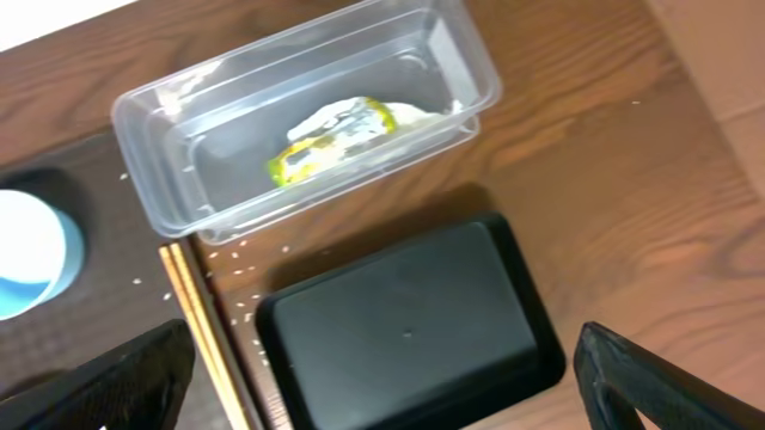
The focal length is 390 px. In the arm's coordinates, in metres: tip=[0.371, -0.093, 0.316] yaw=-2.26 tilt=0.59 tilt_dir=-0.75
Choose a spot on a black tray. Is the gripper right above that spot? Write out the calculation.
Black tray: at (410, 341)
Going straight down, the gripper lands at: (366, 294)
Offset right in the image ≈ 0.046 m
Offset up in the image ≈ -0.048 m
Image right, in the arm's axes = (cos(yaw), sin(yaw)) = (cos(-2.26), sin(-2.26)) = (-0.636, -0.772)
Image up, in the arm's axes = (-sin(yaw), cos(yaw)) = (0.772, -0.636)
Move = offset right × image right + offset up × image up = 0.046 × (-0.636, -0.772) + (-0.048) × (0.772, -0.636) = (-0.066, -0.005) m
Goal = tip + move = (0.371, -0.093) + (-0.066, -0.005) = (0.305, -0.098) m
Length of the move = √((-0.066)² + (-0.005)²) = 0.066 m
Lined up (within 0.02 m)? 0.066 ≥ 0.02, so no
